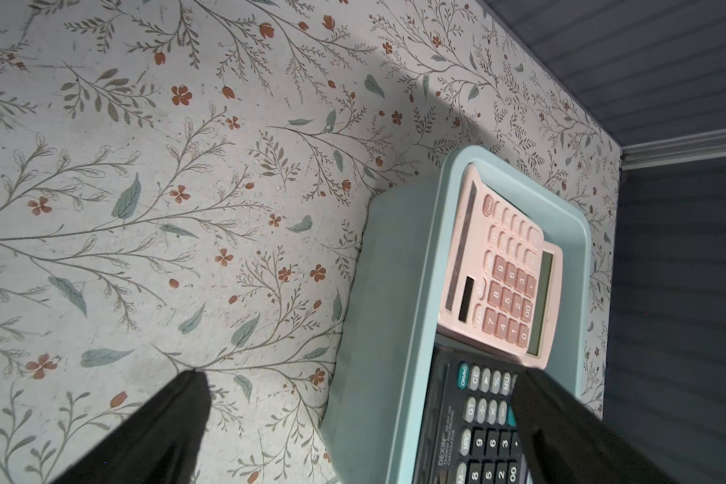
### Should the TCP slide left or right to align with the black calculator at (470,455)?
right

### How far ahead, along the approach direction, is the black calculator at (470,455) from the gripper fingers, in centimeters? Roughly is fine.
8

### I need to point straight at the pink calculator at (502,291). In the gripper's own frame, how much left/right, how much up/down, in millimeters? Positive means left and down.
(-128, 104)

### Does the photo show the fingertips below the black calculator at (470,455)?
no

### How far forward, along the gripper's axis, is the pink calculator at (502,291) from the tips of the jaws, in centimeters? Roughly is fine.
16

